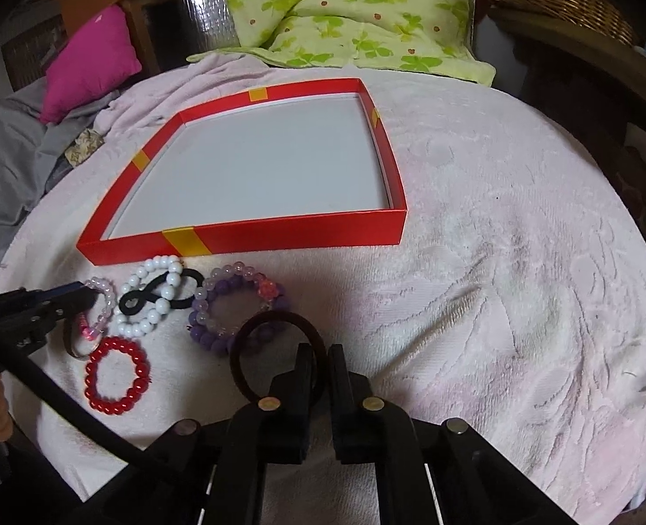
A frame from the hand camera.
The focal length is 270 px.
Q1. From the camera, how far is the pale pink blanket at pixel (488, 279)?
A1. Looks like 14.6 cm.

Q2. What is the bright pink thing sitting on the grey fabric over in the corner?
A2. It looks like a small bright pink cushion or pillow.

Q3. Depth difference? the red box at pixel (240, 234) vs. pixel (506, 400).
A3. Depth difference is 5.6 cm.

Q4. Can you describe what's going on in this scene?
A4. A black gripper is holding a dark ring-shaped band above a surface covered with a pale, textured cloth. Several beaded bracelets and dark bands lie nearby, next to a shallow red-sided tray with yellow patches. Pillows and a woven basket can be seen in the background.

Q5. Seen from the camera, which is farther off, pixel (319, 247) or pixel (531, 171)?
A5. Pixel (531, 171).

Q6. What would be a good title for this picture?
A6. Robot Gripper Sorting Bracelets

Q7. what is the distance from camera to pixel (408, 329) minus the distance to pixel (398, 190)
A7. Around -3.1 cm, I think.

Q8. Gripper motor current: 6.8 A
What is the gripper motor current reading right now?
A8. 6.8 A

